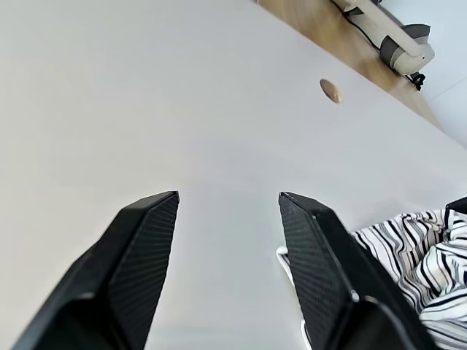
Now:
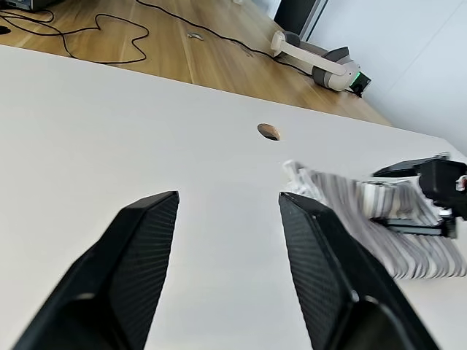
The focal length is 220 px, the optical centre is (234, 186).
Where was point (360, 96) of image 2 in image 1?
[418, 89]
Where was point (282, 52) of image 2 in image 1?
[356, 8]
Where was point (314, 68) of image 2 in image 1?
[386, 38]
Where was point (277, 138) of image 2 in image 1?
[337, 102]
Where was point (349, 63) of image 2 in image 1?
[426, 46]
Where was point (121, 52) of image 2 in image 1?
out of view
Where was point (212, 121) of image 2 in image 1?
[272, 56]
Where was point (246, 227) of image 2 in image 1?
[294, 189]
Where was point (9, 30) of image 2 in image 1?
out of view
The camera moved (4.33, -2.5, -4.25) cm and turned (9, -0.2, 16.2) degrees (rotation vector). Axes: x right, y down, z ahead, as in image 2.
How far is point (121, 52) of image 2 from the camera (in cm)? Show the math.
Match in image 1: out of view, so can't triangulate
Depth: about 40.2 cm
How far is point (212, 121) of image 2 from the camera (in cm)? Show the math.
Match in image 1: (272, 56)
Lens distortion: small
Without the rotation = (272, 56) rotated by (-9, 0.2, -16.2) degrees = (240, 94)
Shift in x = 240 - 212 = 28 px
Pixels from centre = 240 - 234 = 6 px
Depth = (focal length * move right - pixels from centre * move ahead) / shift = (220 * 4.33 - 6 * (-4.25)) / 28 = (952.6 - (-25.5)) / 28 = 978.1 / 28 = 34.9 cm
